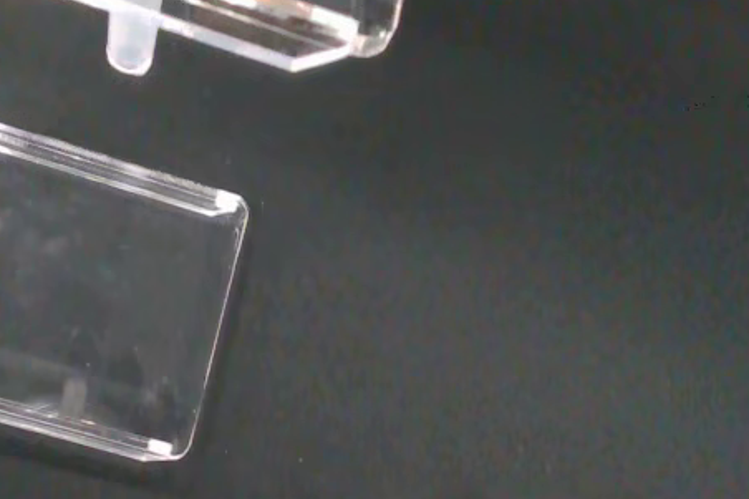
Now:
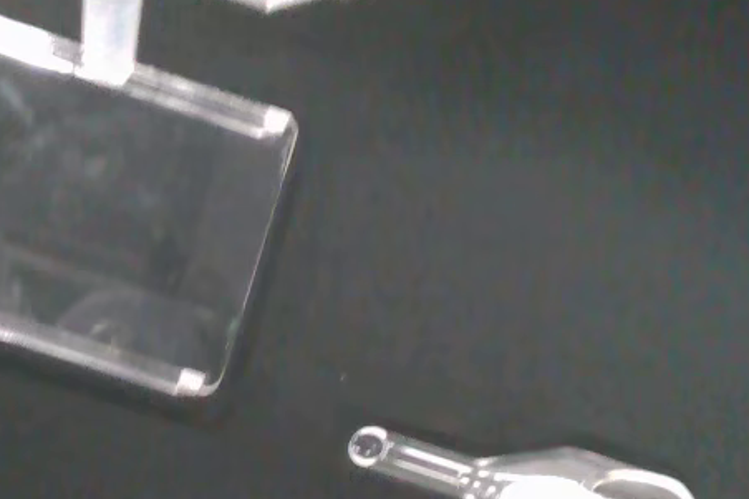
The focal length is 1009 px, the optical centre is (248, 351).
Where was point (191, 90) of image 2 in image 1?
[145, 178]
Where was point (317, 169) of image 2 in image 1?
[269, 255]
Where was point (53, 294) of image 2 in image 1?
[12, 377]
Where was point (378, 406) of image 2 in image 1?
[336, 485]
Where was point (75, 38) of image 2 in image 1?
[29, 130]
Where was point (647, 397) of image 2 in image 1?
[589, 471]
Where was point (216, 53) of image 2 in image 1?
[168, 144]
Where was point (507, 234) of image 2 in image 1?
[451, 317]
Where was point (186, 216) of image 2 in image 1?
[144, 299]
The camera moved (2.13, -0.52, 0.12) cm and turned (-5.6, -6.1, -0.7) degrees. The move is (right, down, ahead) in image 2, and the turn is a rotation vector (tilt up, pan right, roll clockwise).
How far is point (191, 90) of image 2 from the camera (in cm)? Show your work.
In image 1: (145, 178)
Lens distortion: small
Without the rotation = (145, 178) rotated by (5.6, 6.1, 0.7) degrees = (255, 75)
Parallax in x = 255 - 191 = 64 px
Pixels from centre = 255 - 248 = 7 px
Depth = (focal length * move right - pixels from centre * move ahead) / parallax = (1009 * 2.13 - 7 * 0.12) / 64 = (2149.17 - 0.84) / 64 = 2148.33 / 64 = 33.6 cm
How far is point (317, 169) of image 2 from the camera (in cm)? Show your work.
In image 1: (269, 255)
Lens distortion: small
Without the rotation = (269, 255) rotated by (5.6, 6.1, 0.7) degrees = (380, 154)
Parallax in x = 380 - 317 = 63 px
Pixels from centre = 380 - 248 = 132 px
Depth = (focal length * move right - pixels from centre * move ahead) / parallax = (1009 * 2.13 - 132 * 0.12) / 63 = (2149.17 - 15.84) / 63 = 2133.33 / 63 = 33.9 cm
